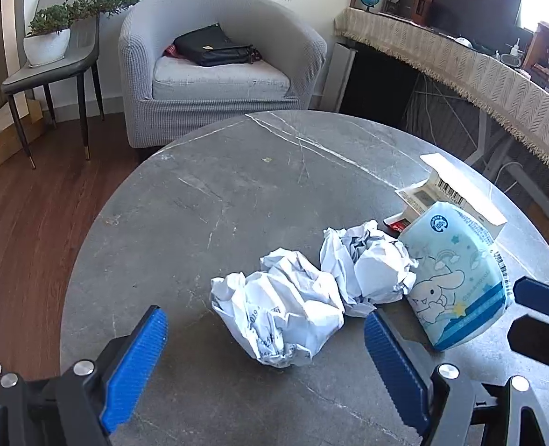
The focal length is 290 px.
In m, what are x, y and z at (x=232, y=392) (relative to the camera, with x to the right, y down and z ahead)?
(-0.018, 0.074, 0.109)

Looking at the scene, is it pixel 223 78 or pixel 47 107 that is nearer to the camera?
pixel 223 78

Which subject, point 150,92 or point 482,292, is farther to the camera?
point 150,92

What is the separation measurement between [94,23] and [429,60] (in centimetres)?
143.6

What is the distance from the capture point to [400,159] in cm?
29.4

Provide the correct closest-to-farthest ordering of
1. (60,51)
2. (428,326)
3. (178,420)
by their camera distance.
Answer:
(178,420) < (428,326) < (60,51)

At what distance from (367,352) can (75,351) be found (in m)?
0.15

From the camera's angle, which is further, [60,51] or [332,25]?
[332,25]

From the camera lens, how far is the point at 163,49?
100.5 centimetres

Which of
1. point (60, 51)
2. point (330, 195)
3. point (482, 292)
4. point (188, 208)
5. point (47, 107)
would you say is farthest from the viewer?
point (47, 107)

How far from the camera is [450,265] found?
5.26 inches

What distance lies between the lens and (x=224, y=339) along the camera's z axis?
0.13m

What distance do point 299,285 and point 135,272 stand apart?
0.09 metres

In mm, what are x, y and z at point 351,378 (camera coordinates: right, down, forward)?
(38, 75, 122)

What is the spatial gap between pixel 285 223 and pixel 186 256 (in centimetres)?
6.9

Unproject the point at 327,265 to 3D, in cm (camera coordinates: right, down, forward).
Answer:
(2.6, 2.0, 13.6)

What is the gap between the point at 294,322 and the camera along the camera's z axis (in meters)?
0.11

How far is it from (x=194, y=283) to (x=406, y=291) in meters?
0.11

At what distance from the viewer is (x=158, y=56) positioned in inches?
36.96

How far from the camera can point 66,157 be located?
102.5cm

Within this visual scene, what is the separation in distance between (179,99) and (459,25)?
57.27 inches

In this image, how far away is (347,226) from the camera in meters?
0.20

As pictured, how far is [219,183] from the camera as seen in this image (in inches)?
8.17
